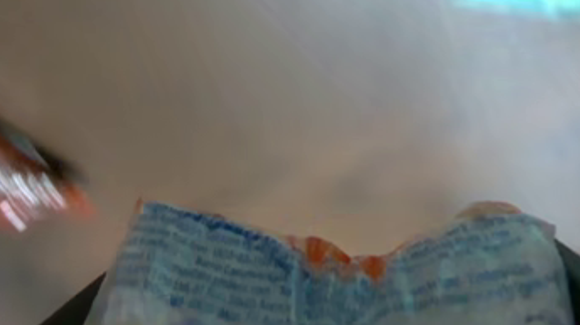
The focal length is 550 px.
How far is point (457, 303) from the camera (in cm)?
7.0
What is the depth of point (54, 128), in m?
0.210
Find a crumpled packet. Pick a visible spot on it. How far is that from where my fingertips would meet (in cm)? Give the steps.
Where the fingertips would meet: at (326, 284), depth ≈ 9.5 cm
Crumpled packet: at (332, 298), depth ≈ 7.5 cm
Forward = object depth - fingertip depth = 7.5 - 9.5 = -2.0 cm
Right of the fingertips ≈ 0.1 cm
Down from the fingertips ≈ -0.5 cm
Straight-line distance = √(forward² + right² + down²) = √((-2.0)² + 0.1² + (-0.5)²) = 2.1 cm
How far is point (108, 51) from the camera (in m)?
0.177
